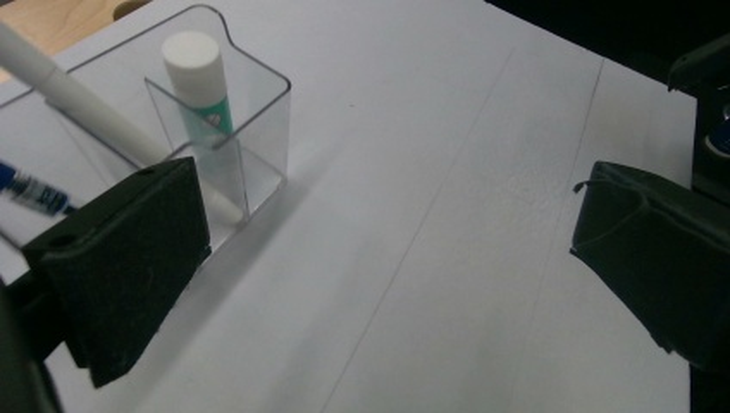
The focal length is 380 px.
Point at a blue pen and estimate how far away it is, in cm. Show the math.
Location: (30, 190)
Edges: (28, 206), (40, 181)
Size in pixels = √((40 - 28)² + (206 - 181)²) = 28 px
Real size ≈ 1.0 cm
Distance = focal length · real size / size in pixels = 380 · 1.0 / 28 = 13.6 cm
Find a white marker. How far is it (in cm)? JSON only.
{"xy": [85, 114], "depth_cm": 14.6}
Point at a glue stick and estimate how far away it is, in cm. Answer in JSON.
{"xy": [200, 81], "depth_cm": 17.4}
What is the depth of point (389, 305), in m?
0.23
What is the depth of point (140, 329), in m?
0.07
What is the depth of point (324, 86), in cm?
31.5
